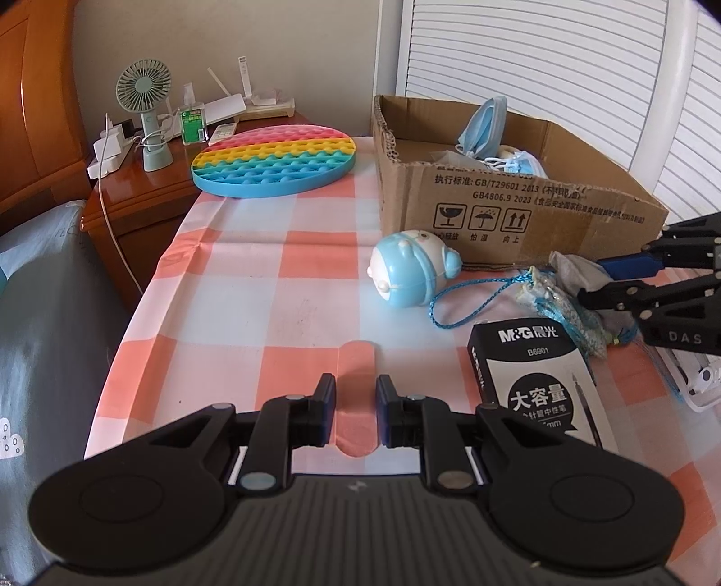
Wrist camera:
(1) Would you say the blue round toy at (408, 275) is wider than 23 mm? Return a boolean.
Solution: True
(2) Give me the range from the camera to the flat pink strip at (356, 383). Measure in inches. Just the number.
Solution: 6.7
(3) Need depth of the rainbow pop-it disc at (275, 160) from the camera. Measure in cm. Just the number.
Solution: 33.4
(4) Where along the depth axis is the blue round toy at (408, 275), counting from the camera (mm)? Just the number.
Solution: 183
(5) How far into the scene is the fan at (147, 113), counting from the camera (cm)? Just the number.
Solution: 43.5
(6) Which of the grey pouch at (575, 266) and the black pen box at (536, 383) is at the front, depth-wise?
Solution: black pen box
